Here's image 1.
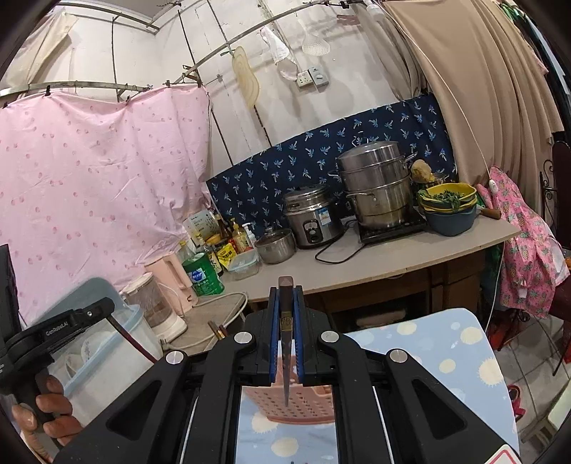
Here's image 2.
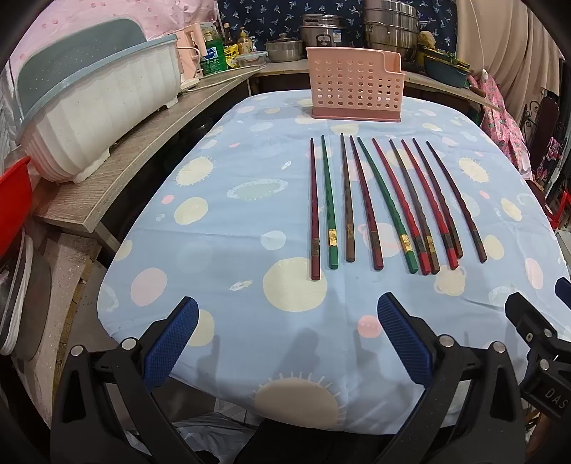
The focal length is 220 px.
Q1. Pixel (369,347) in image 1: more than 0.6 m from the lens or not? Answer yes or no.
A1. No

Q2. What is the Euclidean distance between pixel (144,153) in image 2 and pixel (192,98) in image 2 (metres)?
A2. Best guess: 0.270 m.

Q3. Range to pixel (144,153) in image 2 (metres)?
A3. The depth is 0.264 m.

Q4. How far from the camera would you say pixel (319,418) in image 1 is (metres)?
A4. That's 0.296 m.

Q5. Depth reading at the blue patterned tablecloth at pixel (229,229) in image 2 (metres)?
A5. About 0.228 m.

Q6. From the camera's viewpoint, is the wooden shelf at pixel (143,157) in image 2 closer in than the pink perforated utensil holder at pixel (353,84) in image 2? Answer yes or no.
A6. Yes

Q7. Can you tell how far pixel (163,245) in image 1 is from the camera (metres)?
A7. It's about 0.941 m away.

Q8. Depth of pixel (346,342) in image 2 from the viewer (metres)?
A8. I'd estimate 0.143 m.

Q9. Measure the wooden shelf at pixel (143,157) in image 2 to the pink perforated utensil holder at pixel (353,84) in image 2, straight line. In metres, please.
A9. Roughly 0.373 m.

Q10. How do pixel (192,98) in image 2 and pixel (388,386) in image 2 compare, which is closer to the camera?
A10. That would be pixel (388,386) in image 2.

